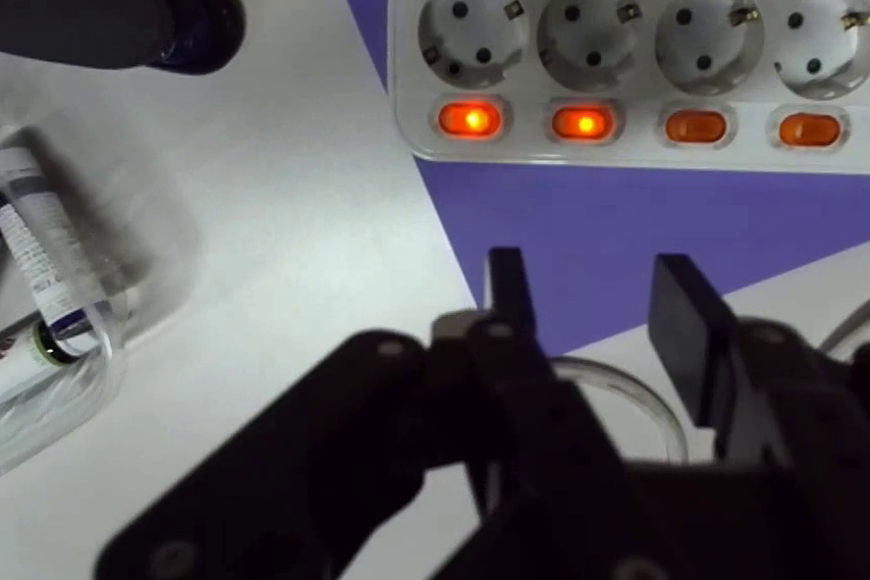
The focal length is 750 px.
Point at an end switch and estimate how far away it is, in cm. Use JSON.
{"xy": [469, 118], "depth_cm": 27.4}
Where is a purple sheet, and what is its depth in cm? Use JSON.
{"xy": [618, 214], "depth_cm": 32.2}
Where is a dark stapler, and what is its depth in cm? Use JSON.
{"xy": [47, 9], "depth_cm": 24.7}
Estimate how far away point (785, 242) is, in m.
0.33
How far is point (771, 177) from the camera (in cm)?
31.8
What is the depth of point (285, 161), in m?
0.32
